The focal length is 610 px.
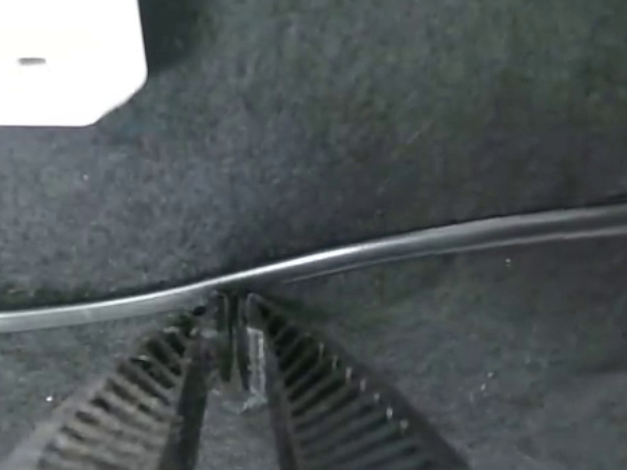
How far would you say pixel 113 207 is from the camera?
0.114m

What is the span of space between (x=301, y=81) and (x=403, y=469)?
64 millimetres

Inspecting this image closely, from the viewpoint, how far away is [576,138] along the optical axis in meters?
0.111

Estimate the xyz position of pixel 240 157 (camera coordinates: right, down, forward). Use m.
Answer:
(-0.013, -0.014, 0.112)

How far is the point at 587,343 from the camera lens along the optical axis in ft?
0.425

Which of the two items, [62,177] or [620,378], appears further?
[620,378]

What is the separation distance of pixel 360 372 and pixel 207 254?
0.038m

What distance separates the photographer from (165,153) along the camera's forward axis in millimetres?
110

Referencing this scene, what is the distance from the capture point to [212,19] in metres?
0.101

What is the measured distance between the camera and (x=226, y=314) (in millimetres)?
120

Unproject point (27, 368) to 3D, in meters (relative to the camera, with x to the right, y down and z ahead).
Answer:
(-0.063, 0.030, 0.132)

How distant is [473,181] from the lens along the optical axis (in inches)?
4.49

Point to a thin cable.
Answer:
[419,243]

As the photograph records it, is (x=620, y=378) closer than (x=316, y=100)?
No

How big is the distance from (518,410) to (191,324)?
0.075 meters

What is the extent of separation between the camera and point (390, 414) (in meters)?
0.095
